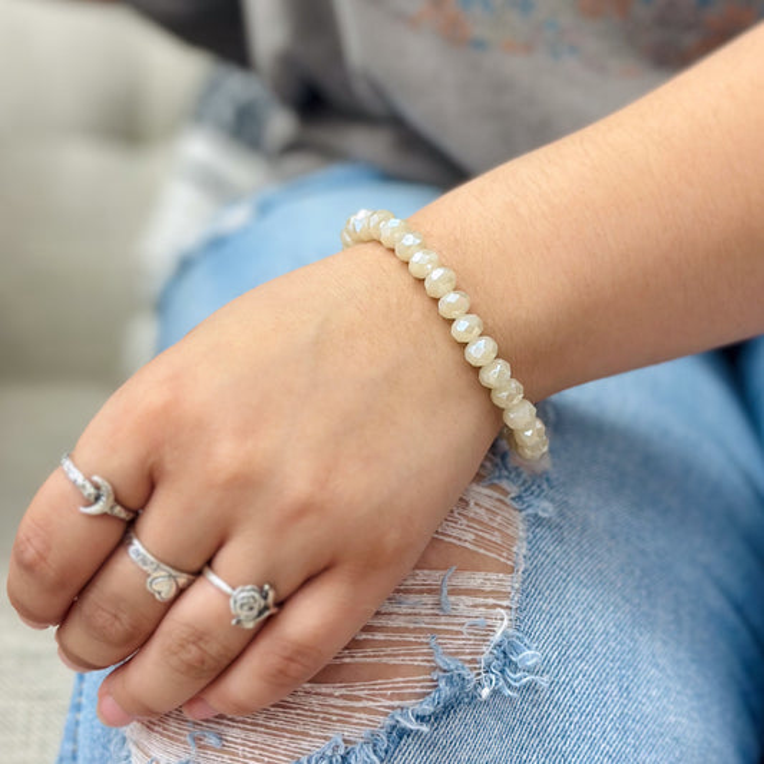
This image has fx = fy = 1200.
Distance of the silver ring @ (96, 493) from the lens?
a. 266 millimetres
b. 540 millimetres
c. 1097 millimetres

a.

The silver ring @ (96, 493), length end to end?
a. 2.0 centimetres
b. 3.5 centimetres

a.

